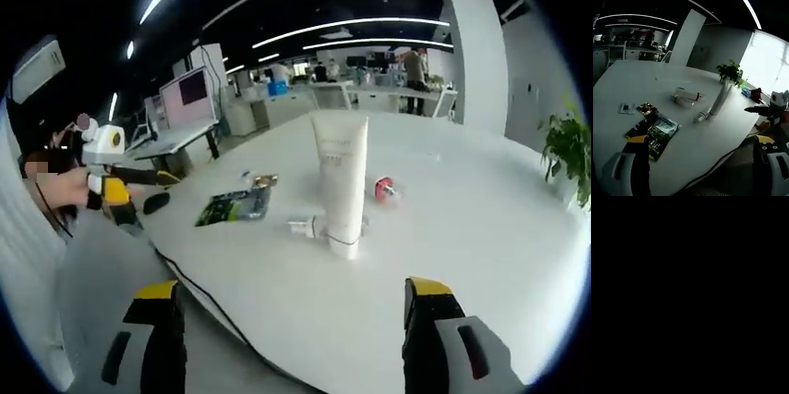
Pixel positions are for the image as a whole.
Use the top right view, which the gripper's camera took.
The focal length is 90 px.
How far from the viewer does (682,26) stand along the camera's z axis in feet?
6.88

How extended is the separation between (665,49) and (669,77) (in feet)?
10.69

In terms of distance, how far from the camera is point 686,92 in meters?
0.46

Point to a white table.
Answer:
(618,89)

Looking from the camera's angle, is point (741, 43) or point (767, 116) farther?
point (741, 43)

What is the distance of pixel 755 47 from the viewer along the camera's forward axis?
172.5cm

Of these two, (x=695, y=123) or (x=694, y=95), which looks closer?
(x=695, y=123)

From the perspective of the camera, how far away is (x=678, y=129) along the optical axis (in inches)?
10.84

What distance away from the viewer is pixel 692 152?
0.705 feet

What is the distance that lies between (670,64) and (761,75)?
7.669ft

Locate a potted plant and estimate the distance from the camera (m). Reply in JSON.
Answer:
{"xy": [730, 72], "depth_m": 0.979}

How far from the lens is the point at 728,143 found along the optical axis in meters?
0.27

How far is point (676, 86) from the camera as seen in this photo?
563 mm

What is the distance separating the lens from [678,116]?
0.33 metres

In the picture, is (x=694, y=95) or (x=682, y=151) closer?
(x=682, y=151)

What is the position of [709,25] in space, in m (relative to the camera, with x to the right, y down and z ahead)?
(0.713, -3.282, 2.819)

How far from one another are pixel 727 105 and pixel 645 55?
14.365 feet

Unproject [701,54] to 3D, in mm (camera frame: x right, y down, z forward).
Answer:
(378, -1819, 3280)

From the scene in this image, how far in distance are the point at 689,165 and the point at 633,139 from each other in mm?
172
